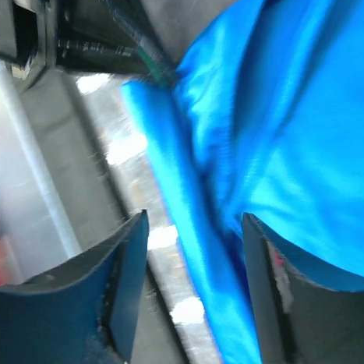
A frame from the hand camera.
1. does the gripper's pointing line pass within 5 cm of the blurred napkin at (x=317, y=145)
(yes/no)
no
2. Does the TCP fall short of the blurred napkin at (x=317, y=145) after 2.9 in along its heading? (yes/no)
no
